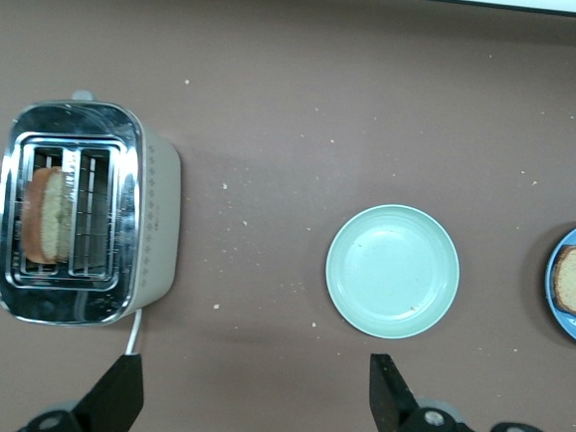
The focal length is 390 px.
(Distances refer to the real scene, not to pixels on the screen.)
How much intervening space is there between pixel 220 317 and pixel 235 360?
70 mm

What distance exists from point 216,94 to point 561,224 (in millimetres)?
574

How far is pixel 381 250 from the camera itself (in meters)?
0.586

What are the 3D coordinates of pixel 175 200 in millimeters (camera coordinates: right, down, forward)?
(-163, -22, 555)

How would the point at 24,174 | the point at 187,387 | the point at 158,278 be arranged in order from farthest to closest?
the point at 187,387 > the point at 158,278 > the point at 24,174

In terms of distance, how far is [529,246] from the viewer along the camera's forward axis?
0.598 metres

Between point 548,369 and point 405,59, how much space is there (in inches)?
20.73

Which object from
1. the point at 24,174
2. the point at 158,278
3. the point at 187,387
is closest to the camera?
the point at 24,174

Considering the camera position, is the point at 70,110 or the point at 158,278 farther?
the point at 158,278

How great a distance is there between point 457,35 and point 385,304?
43.7 cm

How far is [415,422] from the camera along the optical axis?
0.340ft

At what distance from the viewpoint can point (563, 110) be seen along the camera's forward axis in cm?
60.8

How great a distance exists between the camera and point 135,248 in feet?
1.357

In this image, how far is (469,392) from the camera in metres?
0.585

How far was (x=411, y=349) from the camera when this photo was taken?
1.925 ft

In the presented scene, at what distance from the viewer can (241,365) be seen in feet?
1.910

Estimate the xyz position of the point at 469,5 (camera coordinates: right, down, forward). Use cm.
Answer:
(28.8, -33.5, 61.3)

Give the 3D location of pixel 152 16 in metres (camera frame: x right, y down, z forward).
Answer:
(-0.215, -0.317, 0.605)

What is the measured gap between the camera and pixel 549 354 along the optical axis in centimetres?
59.0

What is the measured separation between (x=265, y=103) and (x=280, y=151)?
8.0 centimetres

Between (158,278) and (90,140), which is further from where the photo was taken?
(158,278)

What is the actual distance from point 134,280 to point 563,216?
627 millimetres

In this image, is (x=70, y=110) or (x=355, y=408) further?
(x=355, y=408)
